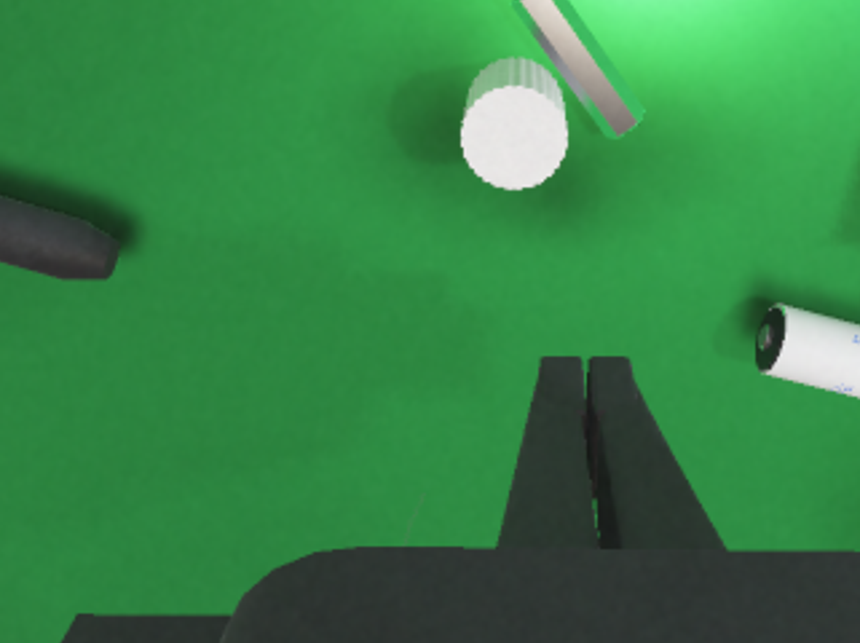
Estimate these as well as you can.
What three-part shift, in the hand's frame, reaches the cap at x=515, y=124?
Answer:
Left: 0.011 m / up: 0.038 m / forward: 0.023 m
What's the approach-axis offset to the driver bit at x=577, y=57 from the fingertips?
Answer:
0.038 m
What's the fingertip-to-target distance if the target is point x=20, y=580?
Answer:
0.155 m
am I lined up on point x=368, y=317 to within 0.02 m
Answer:
No
For the tool to point directly at the driver bit at x=577, y=57, does it move up or down in the camera picture?
Answer:
Up
